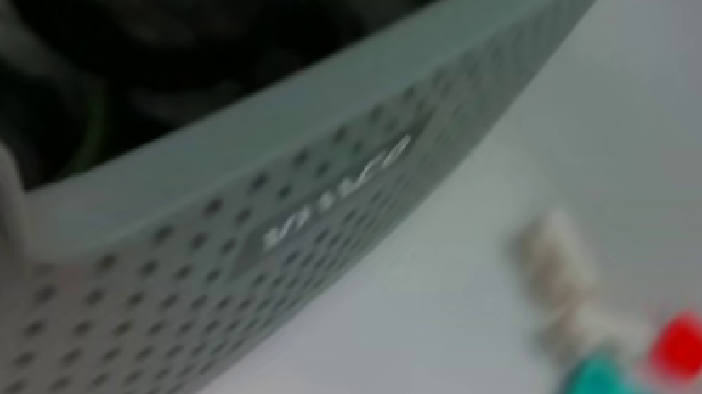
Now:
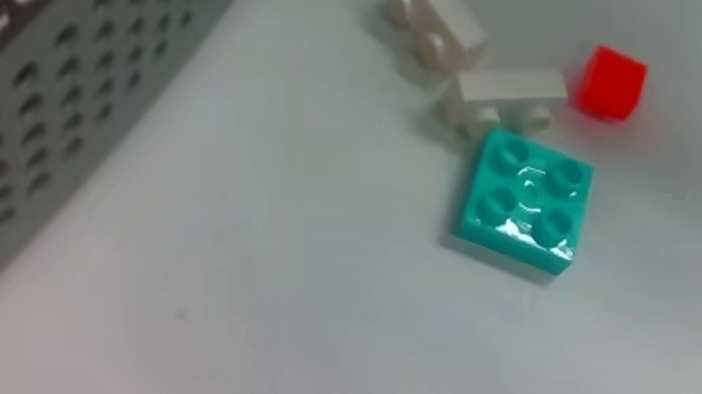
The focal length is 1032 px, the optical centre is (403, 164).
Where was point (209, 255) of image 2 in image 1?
out of view
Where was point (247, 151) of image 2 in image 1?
[402, 326]
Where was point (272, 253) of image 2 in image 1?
out of view
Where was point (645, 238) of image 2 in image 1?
out of view
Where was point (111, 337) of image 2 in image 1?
out of view
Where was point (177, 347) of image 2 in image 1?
out of view
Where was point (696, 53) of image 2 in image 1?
out of view
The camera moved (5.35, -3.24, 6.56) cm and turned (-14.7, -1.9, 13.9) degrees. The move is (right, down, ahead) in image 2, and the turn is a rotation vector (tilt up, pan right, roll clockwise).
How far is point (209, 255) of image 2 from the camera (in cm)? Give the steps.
Same point in image 1: out of view, so can't triangulate
Depth ≈ 25.3 cm
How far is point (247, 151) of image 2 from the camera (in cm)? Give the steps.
Same point in image 1: (402, 326)
Lens distortion: small
With the camera's turn undone = (402, 326) rotated by (14.7, 1.9, -13.9) degrees = (443, 54)
Shift in x = 443 - 247 = 196 px
Pixels from centre = 443 - 403 = 40 px
Depth = (focal length * move right - pixels from centre * move ahead) / shift = (1032 * 5.35 - 40 * 6.56) / 196 = (5521.2 - 262.4) / 196 = 5258.8 / 196 = 26.8 cm
